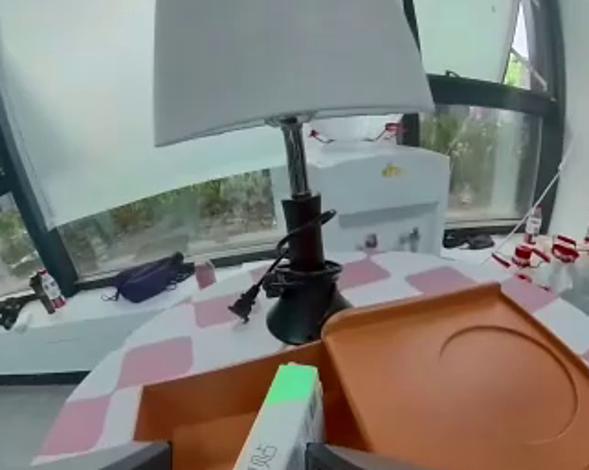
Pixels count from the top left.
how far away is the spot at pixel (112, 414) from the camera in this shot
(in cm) Maybe 18 centimeters.
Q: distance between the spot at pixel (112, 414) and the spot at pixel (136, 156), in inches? Estimated: 45 inches.
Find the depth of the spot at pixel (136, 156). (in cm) Estimated at 109 centimeters.
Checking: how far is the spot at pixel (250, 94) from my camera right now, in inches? I'd say 6 inches.
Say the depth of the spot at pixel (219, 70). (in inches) Around 6 inches.
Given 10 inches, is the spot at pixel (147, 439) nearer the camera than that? Yes.
